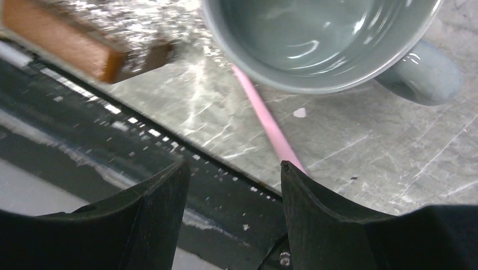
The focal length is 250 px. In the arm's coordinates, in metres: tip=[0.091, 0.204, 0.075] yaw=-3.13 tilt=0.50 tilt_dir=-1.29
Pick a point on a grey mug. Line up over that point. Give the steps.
Grey mug: at (311, 46)
Spot straight below the gripper: (247, 128)
Offset right in the image ≈ 0.045 m
Offset up in the image ≈ 0.066 m
Image right, in the arm's axes = (cos(yaw), sin(yaw)) = (cos(-3.13), sin(-3.13)) = (-1.000, -0.012)
Image up, in the arm's axes = (-sin(yaw), cos(yaw)) = (0.012, -1.000)
Move = offset right × image right + offset up × image up = 0.045 × (-1.000, -0.012) + 0.066 × (0.012, -1.000) = (-0.044, -0.067) m
Goal = tip + move = (0.091, 0.204) + (-0.044, -0.067) = (0.047, 0.137) m
Distance to move = √((-0.044)² + (-0.067)²) = 0.080 m
Lined up to begin with (within 0.02 m)? 0.080 ≥ 0.02, so no
